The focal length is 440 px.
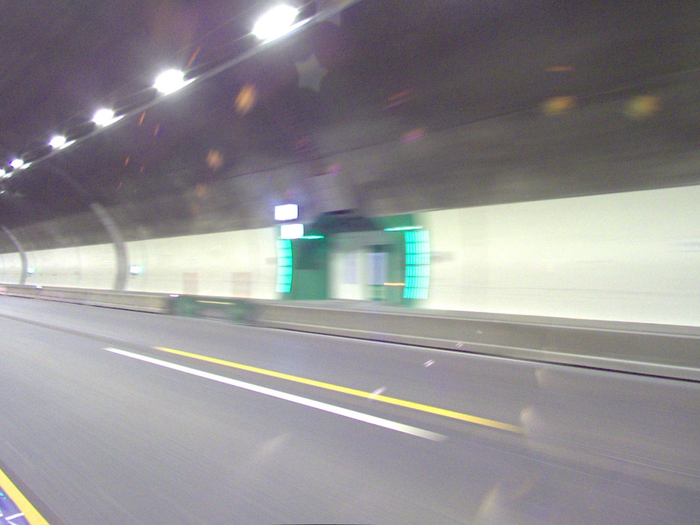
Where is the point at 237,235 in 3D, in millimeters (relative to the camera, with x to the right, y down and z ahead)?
(-5032, -1167, 19231)

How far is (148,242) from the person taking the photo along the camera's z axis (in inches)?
941

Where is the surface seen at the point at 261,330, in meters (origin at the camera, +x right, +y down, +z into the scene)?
(-2.36, 1.76, 11.58)

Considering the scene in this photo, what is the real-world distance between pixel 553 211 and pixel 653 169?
219 centimetres

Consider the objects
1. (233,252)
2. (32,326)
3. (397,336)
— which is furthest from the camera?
(233,252)

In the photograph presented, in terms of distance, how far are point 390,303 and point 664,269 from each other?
792 cm

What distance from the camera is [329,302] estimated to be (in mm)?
17626

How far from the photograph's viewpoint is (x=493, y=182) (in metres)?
12.0

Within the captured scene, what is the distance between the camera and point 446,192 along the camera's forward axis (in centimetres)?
1283

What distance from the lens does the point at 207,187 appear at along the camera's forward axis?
18396 millimetres

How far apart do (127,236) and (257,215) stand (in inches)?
468

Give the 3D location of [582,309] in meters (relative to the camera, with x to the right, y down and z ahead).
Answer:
(5.71, 1.13, 11.09)

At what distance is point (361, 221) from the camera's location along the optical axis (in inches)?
590

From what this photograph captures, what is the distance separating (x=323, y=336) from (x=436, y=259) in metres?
5.74

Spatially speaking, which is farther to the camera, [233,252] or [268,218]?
[233,252]

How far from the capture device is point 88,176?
22004 mm

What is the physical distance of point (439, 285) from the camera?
13546 mm

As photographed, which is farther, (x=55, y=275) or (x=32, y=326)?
(x=55, y=275)

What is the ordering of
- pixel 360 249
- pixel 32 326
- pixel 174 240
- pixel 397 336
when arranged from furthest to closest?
1. pixel 174 240
2. pixel 360 249
3. pixel 32 326
4. pixel 397 336

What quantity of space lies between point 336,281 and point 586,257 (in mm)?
9076

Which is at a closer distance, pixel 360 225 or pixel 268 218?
pixel 360 225

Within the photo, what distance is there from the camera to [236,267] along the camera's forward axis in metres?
19.7

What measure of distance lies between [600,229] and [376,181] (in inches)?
245
